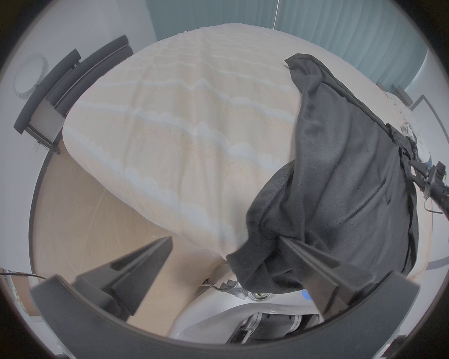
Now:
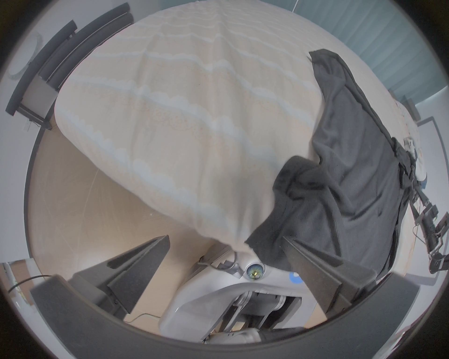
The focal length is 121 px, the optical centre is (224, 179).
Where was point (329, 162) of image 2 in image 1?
[313, 150]
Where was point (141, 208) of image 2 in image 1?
[144, 230]
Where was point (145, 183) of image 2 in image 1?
[134, 187]
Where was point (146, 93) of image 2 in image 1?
[139, 113]
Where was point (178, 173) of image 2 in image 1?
[161, 175]
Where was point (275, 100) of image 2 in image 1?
[251, 105]
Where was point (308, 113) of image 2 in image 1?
[286, 111]
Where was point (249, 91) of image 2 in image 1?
[226, 101]
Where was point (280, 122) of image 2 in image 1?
[257, 122]
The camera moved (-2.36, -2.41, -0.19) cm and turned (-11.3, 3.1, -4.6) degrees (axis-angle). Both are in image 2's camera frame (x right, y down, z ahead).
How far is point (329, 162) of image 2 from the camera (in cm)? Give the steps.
Same point in image 1: (313, 150)
Lens distortion: too large to triangulate
Depth ≈ 10.2 cm
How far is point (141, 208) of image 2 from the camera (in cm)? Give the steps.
Same point in image 1: (144, 230)
Lens distortion: too large to triangulate
Depth ≈ 49.3 cm
